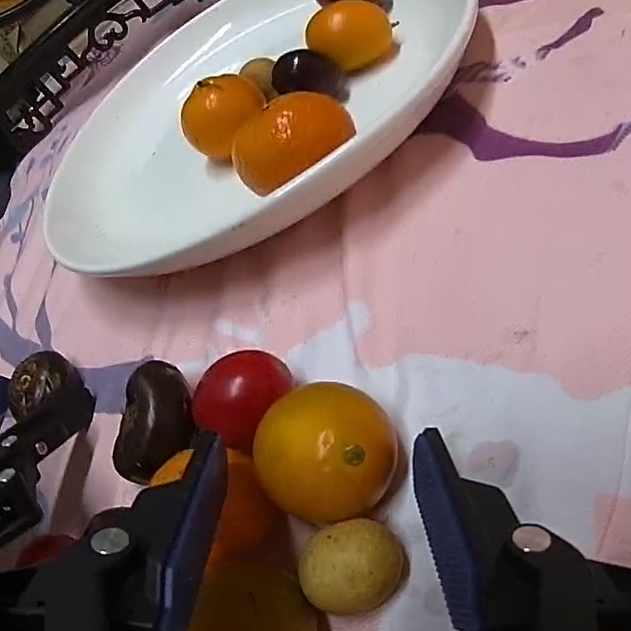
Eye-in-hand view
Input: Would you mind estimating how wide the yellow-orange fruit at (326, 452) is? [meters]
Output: 0.035 m
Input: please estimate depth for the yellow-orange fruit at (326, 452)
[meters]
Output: 0.112 m
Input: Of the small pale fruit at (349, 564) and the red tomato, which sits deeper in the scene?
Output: the red tomato
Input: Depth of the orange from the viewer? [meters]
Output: 0.101 m
